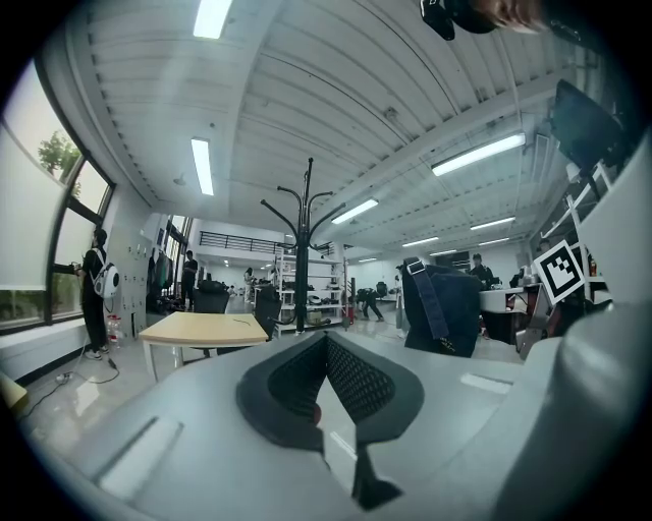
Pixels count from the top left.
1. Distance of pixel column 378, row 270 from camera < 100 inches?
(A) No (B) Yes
A
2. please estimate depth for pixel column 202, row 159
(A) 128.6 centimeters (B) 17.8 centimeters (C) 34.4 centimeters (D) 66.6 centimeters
A
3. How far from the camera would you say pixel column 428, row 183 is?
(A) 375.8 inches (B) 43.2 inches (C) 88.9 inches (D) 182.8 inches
C
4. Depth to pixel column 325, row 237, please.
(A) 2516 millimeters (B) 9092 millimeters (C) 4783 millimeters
C
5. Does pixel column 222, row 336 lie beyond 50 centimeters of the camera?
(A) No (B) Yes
B
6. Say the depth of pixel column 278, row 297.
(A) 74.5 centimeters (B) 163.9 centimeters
B
